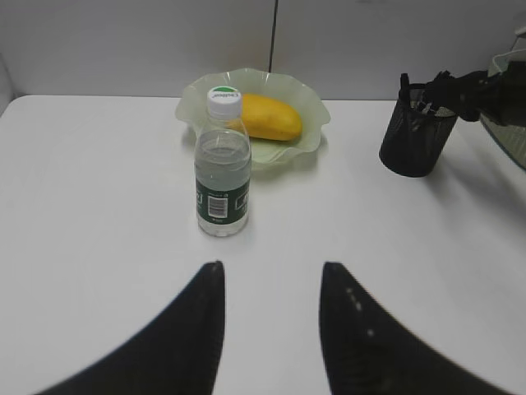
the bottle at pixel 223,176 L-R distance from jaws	4.5 cm left.
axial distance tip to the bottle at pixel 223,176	27.9 cm.
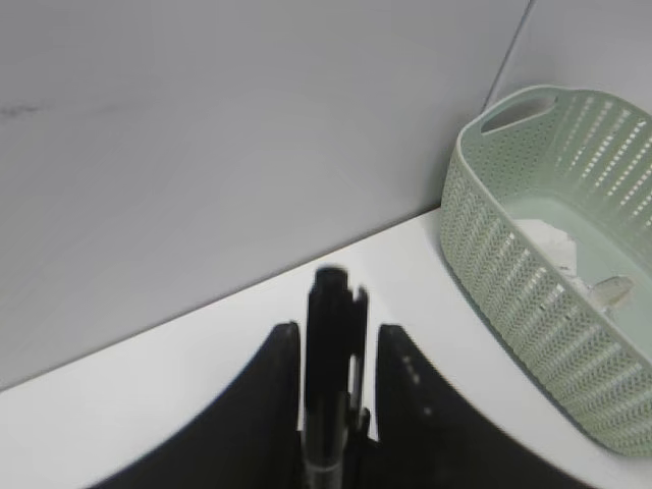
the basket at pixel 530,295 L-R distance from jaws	9.7 cm right.
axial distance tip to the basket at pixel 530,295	11.9 cm.
